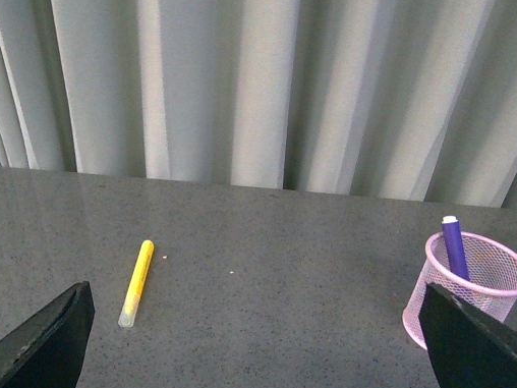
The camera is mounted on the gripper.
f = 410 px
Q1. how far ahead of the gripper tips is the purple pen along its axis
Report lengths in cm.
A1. roughly 23.4 cm

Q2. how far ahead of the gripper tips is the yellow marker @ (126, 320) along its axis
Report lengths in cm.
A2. roughly 22.7 cm

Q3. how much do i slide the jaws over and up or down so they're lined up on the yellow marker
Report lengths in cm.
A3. 9.9 cm to the left, 23.2 cm down

